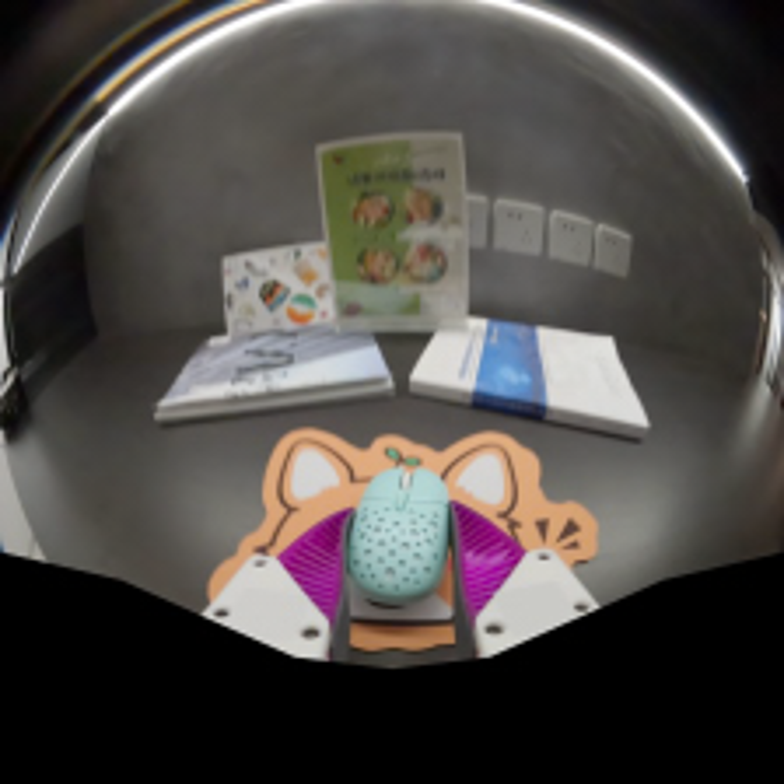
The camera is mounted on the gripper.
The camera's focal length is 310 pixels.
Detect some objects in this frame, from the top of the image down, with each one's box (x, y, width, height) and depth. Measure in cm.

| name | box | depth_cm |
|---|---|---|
| green menu sign | [315, 133, 154, 199] | 37.9 |
| white wall socket | [466, 192, 24, 56] | 42.7 |
| white wall socket | [494, 200, 52, 56] | 43.4 |
| white wall socket | [550, 210, 45, 56] | 42.5 |
| white wall socket | [595, 224, 39, 52] | 41.2 |
| white patterned card | [224, 242, 108, 94] | 49.3 |
| white book | [410, 318, 241, 120] | 34.1 |
| white book | [154, 326, 242, 98] | 36.5 |
| orange cat-shaped mouse pad | [206, 430, 392, 221] | 24.1 |

